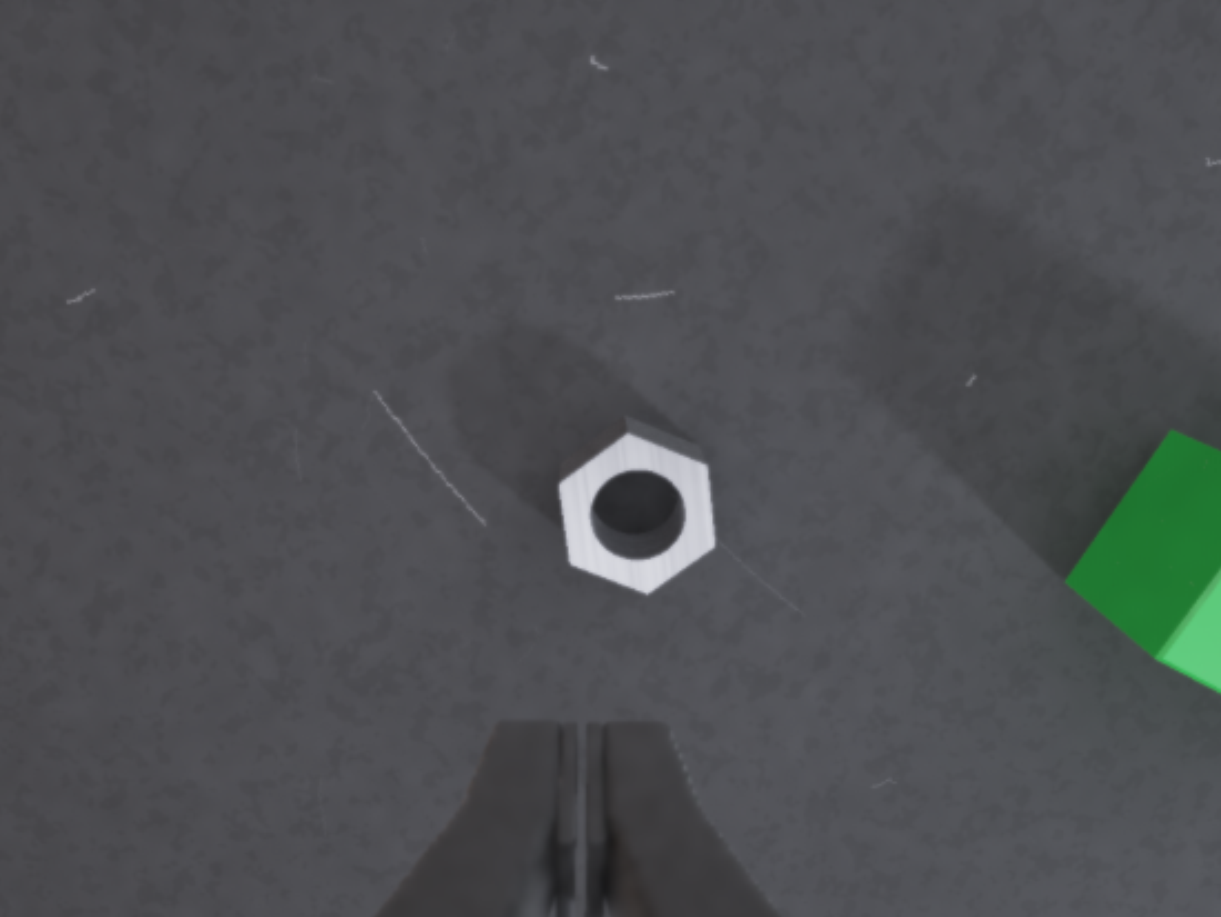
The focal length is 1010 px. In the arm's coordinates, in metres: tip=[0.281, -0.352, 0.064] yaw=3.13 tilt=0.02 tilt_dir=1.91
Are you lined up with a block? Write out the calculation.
Block: pixel (1215, 578)
Spot straight below the gripper: (582, 478)
Error right in the image ≈ 0.125 m
Error up in the image ≈ -0.012 m
Image right, in the arm's axes = (cos(yaw), sin(yaw)) = (cos(3.13), sin(3.13)) = (-1.000, 0.012)
Image up, in the arm's axes = (-sin(yaw), cos(yaw)) = (-0.012, -1.000)
Move = error right × image right + error up × image up = 0.125 × (-1.000, 0.012) + (-0.012) × (-0.012, -1.000) = (-0.125, 0.013) m
New position = tip + move = (0.281, -0.352) + (-0.125, 0.013) = (0.156, -0.339) m
Length of the move = √((-0.125)² + 0.013²) = 0.126 m
Lined up (within 0.02 m)? 0.126 ≥ 0.02, so no
